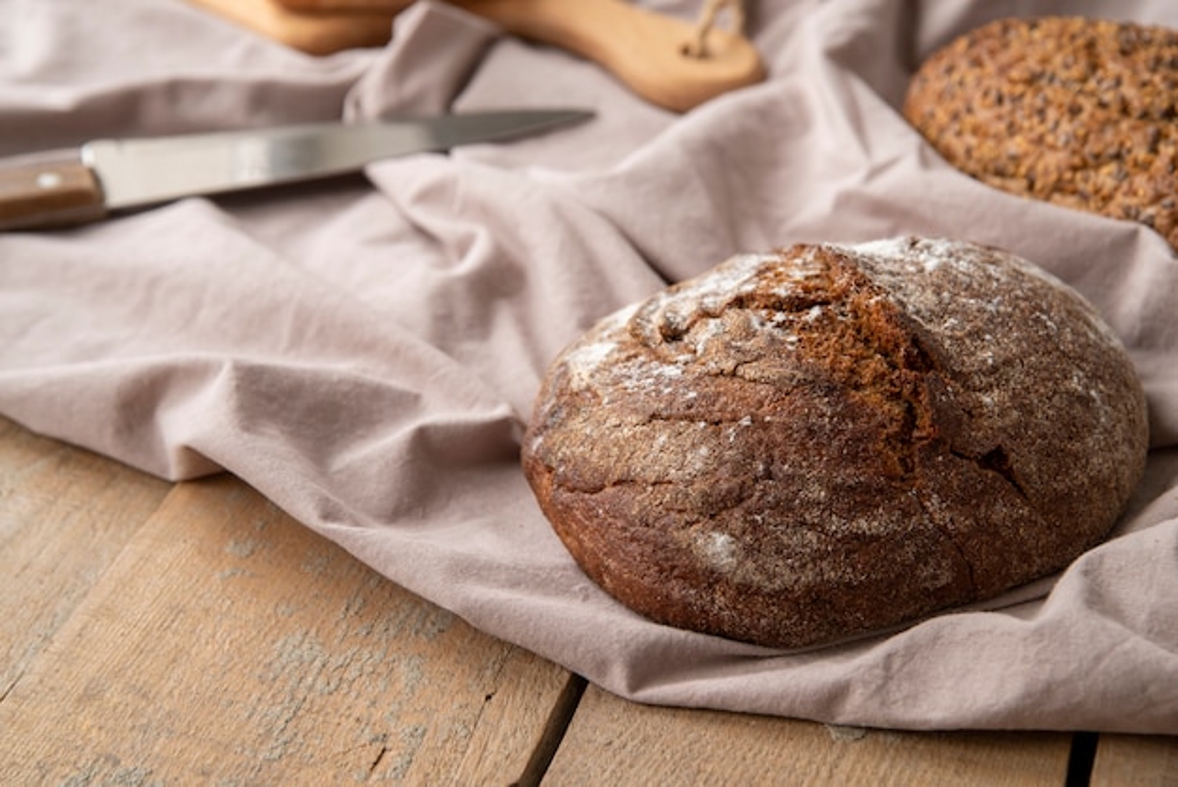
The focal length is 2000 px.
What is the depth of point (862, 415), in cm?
67.2
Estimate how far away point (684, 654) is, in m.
0.666
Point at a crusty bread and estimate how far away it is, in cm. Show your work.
Pixel: (838, 441)
Edge pixels: (527, 475), (1143, 401)
Span in the image = √((1143 - 527)² + (475 - 401)²) = 620 px
Actual span ≈ 21.0 cm
Depth = focal length · actual span / span in the image = 2000 · 21.0 / 620 = 67.7 cm
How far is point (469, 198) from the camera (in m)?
0.880
